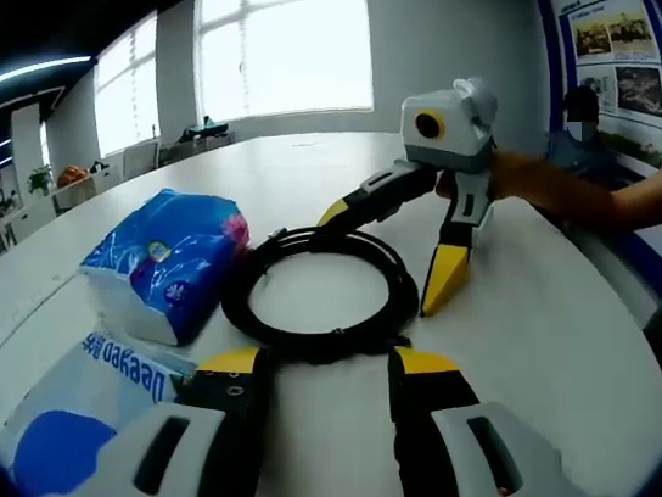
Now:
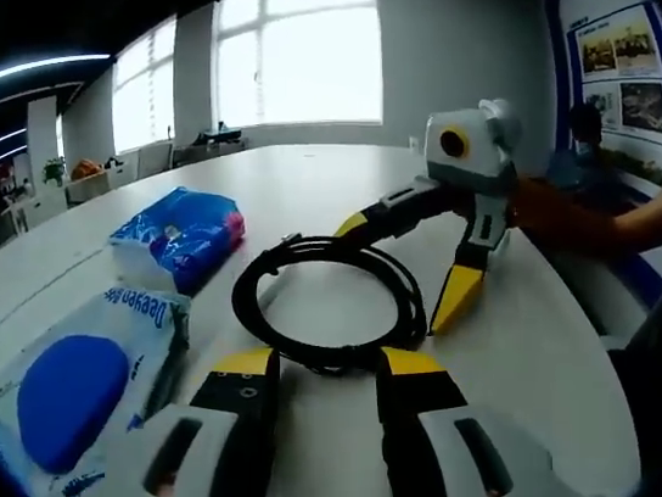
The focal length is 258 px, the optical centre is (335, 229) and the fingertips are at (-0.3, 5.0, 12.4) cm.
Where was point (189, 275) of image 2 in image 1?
[187, 312]
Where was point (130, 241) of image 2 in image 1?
[104, 271]
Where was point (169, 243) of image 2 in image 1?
[156, 268]
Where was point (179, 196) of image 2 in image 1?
[165, 201]
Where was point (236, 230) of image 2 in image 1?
[240, 239]
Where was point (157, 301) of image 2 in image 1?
[150, 368]
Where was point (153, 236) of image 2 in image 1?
[134, 262]
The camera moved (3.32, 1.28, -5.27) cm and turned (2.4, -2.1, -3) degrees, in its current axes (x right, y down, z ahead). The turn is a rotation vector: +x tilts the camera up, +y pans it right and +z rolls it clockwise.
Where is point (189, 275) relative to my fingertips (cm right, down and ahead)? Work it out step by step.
In image 1: (187, 312)
Lens distortion: large, but it has little effect on this depth
Corrected for the turn = (187, 312) rotated by (-2.4, 2.1, 3) degrees = (193, 315)
Shift in y = 315 - 275 = 40 px
Pixels from centre = 315 - 229 = 86 px
Depth = (focal length * move down - pixels from centre * move ahead) / shift = (258 * 1.28 - 86 * (-5.27)) / 40 = (330.24 - (-453.22)) / 40 = 783.46 / 40 = 19.6 cm
Right of the camera: about -12.7 cm
Down from the camera: about 4.0 cm
From the fingertips = (right, down, depth) - fingertips = (-12.7, 4.0, 19.6) - (-0.3, 5.0, 12.4) = (-12.4, -1.0, 7.2) cm
Would closing now pinch that exact spot? no
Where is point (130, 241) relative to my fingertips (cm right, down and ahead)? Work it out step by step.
In image 1: (104, 271)
Lens distortion: too large to triangulate
Depth by eye: about 16.8 cm
Right of the camera: about -17.4 cm
Down from the camera: about 1.0 cm
From the fingertips = (right, down, depth) - fingertips = (-17.4, 1.0, 16.8) - (-0.3, 5.0, 12.4) = (-17.1, -4.0, 4.4) cm
Would closing now pinch that exact spot? no
